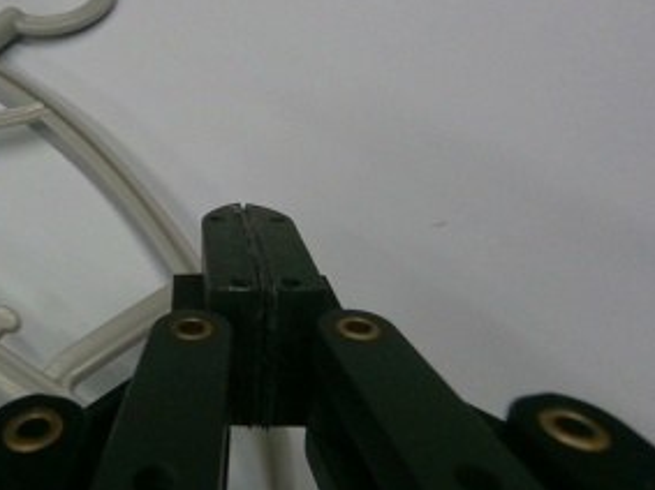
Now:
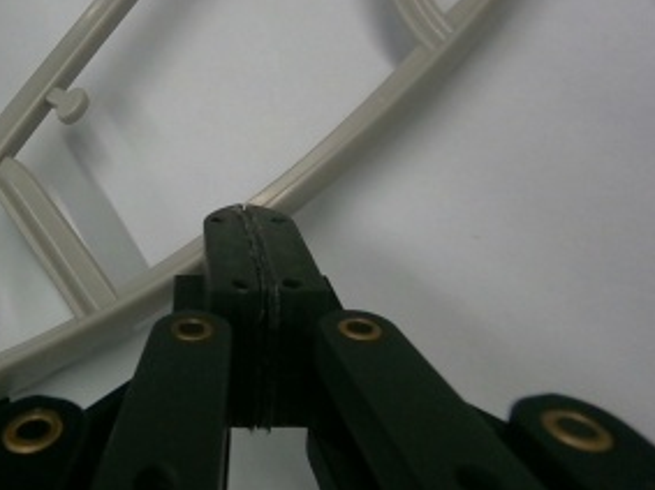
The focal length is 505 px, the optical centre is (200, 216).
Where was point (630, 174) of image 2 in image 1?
out of view
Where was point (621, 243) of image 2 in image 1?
out of view
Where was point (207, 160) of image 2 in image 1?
out of view
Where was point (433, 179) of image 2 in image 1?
out of view
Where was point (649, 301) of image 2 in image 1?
out of view
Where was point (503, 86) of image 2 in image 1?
out of view
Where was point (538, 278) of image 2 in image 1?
out of view
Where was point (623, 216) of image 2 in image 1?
out of view
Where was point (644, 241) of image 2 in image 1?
out of view
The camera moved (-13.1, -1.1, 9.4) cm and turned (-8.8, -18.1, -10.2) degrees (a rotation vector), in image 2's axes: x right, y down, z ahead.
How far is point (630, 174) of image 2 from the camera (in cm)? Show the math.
Same point in image 1: out of view, so can't triangulate
Estimated depth ≈ 10.6 cm
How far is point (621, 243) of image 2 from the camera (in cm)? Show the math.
Same point in image 1: out of view, so can't triangulate
Estimated depth ≈ 10.0 cm
